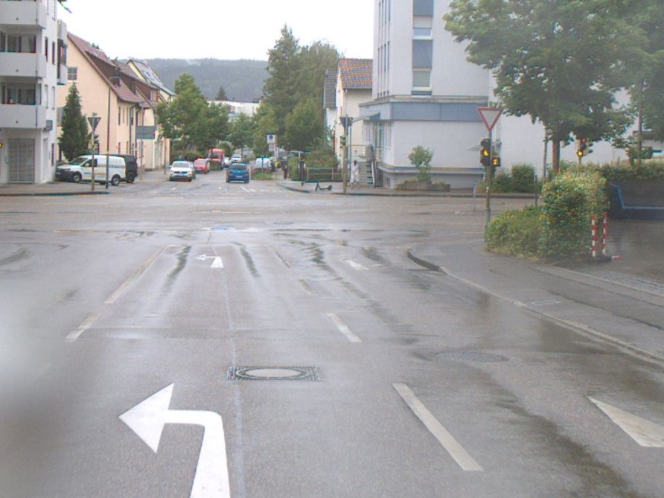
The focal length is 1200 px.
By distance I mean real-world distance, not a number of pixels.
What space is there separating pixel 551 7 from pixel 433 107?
38.1 meters

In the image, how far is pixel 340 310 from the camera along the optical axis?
15515 mm

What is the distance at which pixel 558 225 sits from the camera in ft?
79.5

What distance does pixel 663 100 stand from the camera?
3859cm

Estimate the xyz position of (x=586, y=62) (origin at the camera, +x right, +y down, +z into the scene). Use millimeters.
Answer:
(6669, -4688, 31814)

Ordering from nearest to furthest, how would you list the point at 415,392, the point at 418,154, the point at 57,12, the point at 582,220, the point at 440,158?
1. the point at 415,392
2. the point at 582,220
3. the point at 418,154
4. the point at 440,158
5. the point at 57,12

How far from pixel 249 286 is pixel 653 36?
23187 mm

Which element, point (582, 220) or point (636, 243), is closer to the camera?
point (582, 220)

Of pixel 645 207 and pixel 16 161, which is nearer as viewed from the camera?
pixel 645 207

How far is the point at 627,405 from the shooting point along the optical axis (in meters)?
9.26

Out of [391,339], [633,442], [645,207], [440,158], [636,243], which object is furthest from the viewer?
[440,158]

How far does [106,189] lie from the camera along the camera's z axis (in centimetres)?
6555

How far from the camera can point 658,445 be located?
7.78m

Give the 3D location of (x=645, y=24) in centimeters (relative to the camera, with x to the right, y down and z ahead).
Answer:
(995, -681, 3863)

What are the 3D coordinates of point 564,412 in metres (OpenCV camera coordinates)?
(1.64, 1.10, 8.71)

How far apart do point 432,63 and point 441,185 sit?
7771 millimetres

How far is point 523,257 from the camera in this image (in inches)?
987

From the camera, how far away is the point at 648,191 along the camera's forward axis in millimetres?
35074

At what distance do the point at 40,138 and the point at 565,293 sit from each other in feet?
183

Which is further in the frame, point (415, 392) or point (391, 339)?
point (391, 339)

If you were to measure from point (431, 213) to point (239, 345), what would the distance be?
126ft

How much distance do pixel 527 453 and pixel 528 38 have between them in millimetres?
26465

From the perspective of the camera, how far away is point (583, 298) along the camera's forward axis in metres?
17.7
